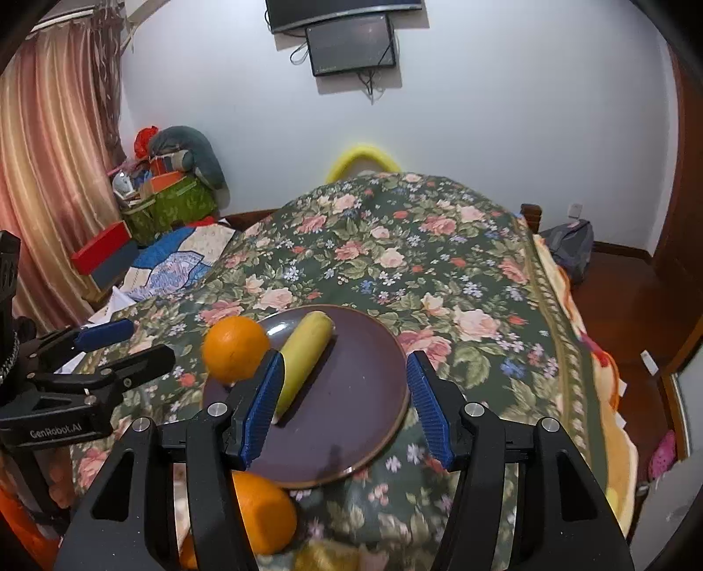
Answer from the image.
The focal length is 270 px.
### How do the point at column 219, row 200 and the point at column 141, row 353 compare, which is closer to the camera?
The point at column 141, row 353

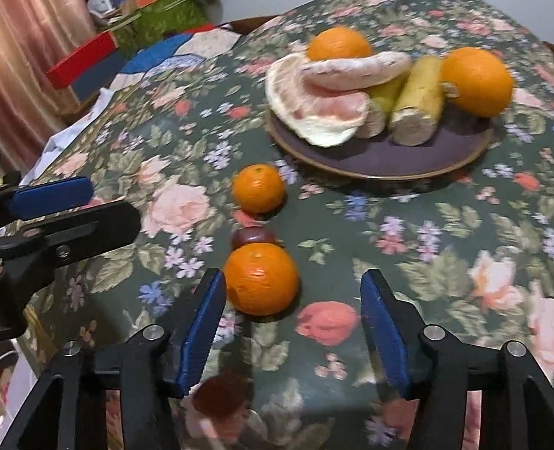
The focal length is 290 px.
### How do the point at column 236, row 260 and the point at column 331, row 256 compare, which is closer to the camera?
The point at column 236, row 260

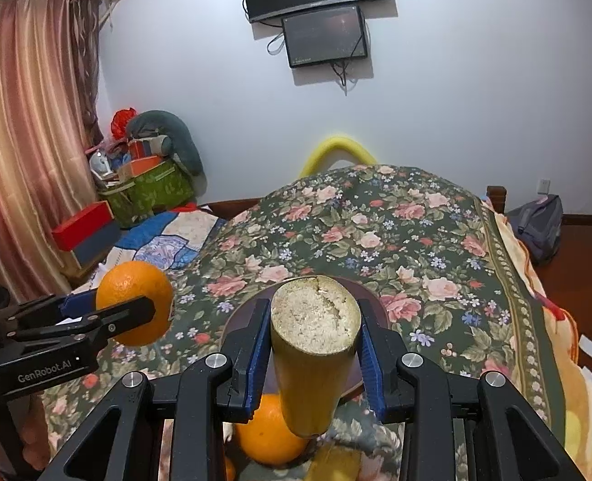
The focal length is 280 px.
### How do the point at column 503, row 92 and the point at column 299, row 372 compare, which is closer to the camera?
The point at column 299, row 372

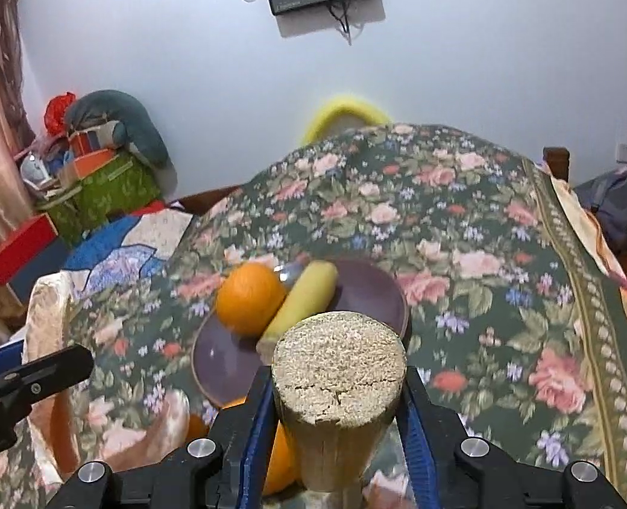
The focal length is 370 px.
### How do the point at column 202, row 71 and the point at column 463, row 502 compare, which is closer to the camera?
The point at column 463, row 502

